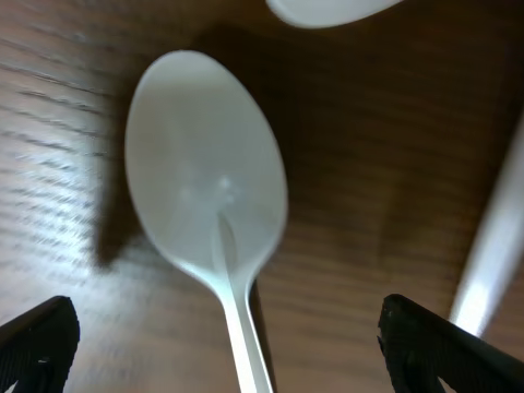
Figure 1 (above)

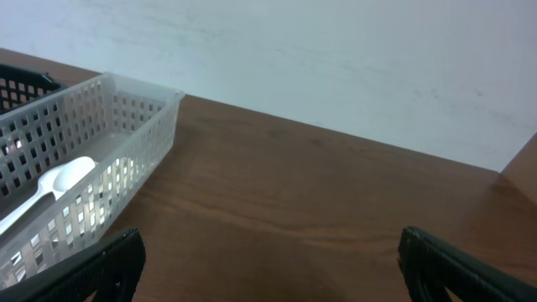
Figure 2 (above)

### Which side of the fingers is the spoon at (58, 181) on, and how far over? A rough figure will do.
23 cm to the left

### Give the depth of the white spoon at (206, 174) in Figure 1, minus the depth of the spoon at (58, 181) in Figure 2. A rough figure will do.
-20 cm

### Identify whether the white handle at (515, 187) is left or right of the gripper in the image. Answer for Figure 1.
right

